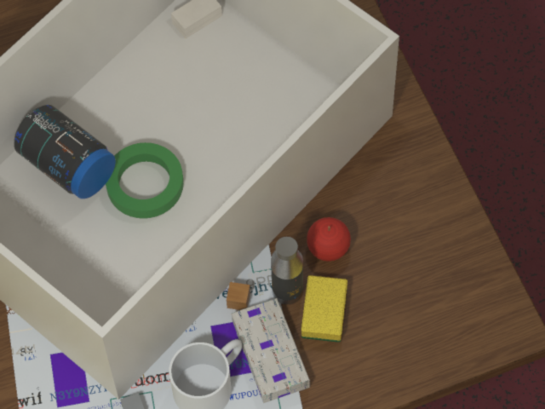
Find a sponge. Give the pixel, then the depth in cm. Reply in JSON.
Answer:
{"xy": [324, 308], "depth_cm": 242.9}

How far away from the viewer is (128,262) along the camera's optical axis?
2494mm

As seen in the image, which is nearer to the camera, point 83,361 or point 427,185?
point 83,361

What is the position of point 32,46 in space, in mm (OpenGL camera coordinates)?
(-338, 223, -2435)

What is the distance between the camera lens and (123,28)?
8.598 feet

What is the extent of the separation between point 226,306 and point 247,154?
247 mm

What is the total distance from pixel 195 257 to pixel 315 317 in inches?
8.78

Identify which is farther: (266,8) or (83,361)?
(266,8)

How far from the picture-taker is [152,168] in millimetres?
2565

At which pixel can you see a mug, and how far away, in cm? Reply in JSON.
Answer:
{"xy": [203, 375], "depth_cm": 241.1}

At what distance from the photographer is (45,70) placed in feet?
8.22

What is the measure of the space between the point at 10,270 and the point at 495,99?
4.322 feet

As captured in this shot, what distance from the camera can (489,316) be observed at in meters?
2.45

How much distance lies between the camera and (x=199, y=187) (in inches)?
100.37

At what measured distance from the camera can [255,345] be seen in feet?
7.88

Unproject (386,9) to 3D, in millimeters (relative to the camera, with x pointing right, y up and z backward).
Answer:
(225, 385, -3418)

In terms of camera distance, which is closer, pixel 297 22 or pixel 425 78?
pixel 297 22

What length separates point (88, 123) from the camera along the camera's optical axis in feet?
8.54

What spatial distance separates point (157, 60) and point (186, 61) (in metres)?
0.04
